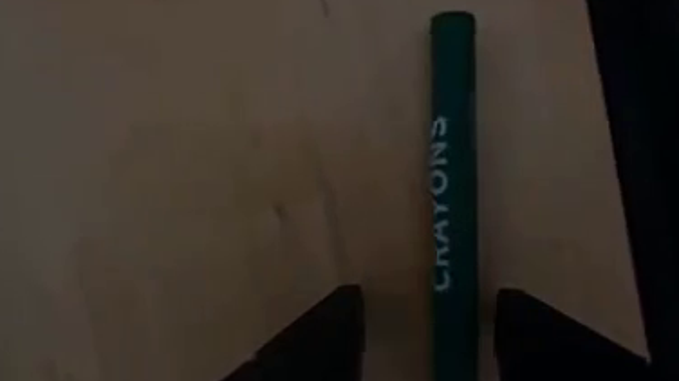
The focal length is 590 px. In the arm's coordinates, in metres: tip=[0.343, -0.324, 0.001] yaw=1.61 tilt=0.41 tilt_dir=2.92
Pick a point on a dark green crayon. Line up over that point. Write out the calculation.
Dark green crayon: at (452, 215)
Going straight down, the gripper lands at: (437, 322)
Error right in the image ~ 0.003 m
Error up in the image ~ 0.020 m
Image right, in the arm's axes = (cos(yaw), sin(yaw)) = (cos(1.61), sin(1.61)) = (-0.039, 0.999)
Image up, in the arm's axes = (-sin(yaw), cos(yaw)) = (-0.999, -0.039)
Move = error right * image right + error up * image up = 0.003 * (-0.039, 0.999) + 0.020 * (-0.999, -0.039) = (-0.020, 0.002) m
Target = tip + move = (0.343, -0.324) + (-0.020, 0.002) = (0.323, -0.322) m
Distance to move = sqrt((-0.020)**2 + 0.002**2) = 0.02010 m
Already lined up (within 0.02 m)? 0.02010 >= 0.02, so no
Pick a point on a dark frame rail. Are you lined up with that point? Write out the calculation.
Dark frame rail: at (651, 123)
Going straight down, the gripper lands at: (437, 322)
Error right in the image ~ 0.044 m
Error up in the image ~ 0.038 m
Image right, in the arm's axes = (cos(yaw), sin(yaw)) = (cos(1.61), sin(1.61)) = (-0.039, 0.999)
Image up, in the arm's axes = (-sin(yaw), cos(yaw)) = (-0.999, -0.039)
Move = error right * image right + error up * image up = 0.044 * (-0.039, 0.999) + 0.038 * (-0.999, -0.039) = (-0.040, 0.042) m
Target = tip + move = (0.343, -0.324) + (-0.040, 0.042) = (0.303, -0.282) m
Distance to move = sqrt((-0.040)**2 + 0.042**2) = 0.058 m
Lined up (within 0.02 m)? 0.058 >= 0.02, so no
